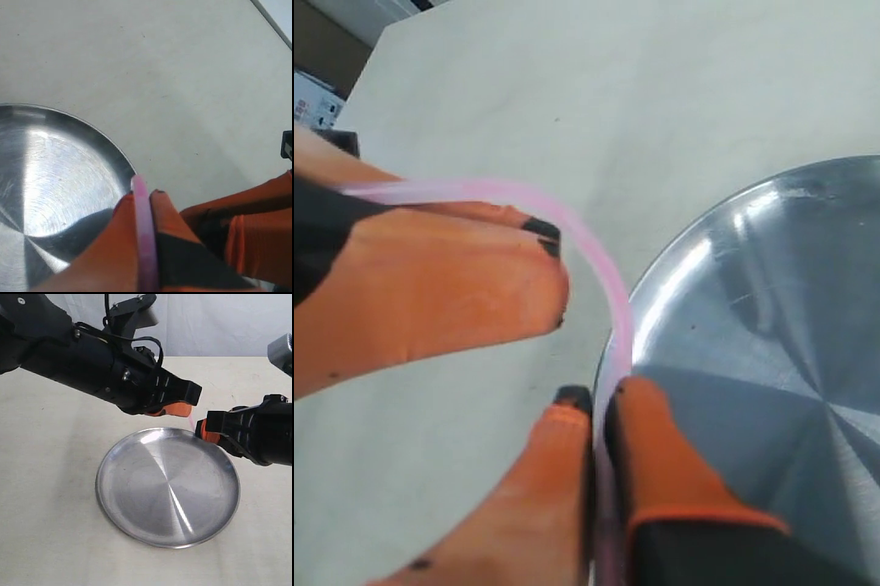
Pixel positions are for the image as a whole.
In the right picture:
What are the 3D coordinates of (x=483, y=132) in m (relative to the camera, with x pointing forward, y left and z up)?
(0.663, 0.114, 0.178)

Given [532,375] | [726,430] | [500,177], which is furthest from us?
[500,177]

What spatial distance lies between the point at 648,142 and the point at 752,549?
44.5 cm

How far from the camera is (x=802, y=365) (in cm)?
32.7

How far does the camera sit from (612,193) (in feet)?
1.594

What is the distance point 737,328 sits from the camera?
1.178ft

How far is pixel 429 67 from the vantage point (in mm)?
836

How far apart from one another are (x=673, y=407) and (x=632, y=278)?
0.355ft

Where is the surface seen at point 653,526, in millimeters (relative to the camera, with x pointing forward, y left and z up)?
(72, -8, -27)

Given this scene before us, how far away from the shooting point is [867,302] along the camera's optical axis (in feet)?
1.042

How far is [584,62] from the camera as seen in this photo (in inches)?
23.39

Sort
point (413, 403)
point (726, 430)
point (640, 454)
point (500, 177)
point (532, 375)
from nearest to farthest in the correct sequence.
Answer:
point (640, 454)
point (726, 430)
point (532, 375)
point (413, 403)
point (500, 177)

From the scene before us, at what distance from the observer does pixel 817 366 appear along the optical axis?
12.66 inches

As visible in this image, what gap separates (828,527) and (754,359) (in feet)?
0.305

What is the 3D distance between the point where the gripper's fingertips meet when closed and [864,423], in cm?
22.2

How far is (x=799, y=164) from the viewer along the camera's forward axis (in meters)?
0.385

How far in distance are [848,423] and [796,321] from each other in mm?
63

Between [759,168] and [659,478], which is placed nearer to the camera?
[659,478]

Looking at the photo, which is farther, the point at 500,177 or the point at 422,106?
the point at 422,106

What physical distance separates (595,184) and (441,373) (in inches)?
8.32

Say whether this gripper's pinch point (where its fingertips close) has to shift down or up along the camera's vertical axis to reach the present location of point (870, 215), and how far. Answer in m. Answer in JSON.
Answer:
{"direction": "up", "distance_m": 0.072}

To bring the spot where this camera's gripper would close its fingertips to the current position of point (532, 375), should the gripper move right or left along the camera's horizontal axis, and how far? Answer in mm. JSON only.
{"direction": "left", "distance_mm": 45}

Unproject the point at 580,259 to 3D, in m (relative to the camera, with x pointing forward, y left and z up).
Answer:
(0.478, 0.005, 0.027)

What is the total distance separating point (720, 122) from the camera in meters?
0.443

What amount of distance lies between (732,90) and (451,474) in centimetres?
36.2

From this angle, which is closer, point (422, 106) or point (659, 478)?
point (659, 478)

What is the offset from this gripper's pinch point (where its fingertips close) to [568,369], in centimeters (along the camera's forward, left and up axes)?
(31.7, 1.7, -2.7)
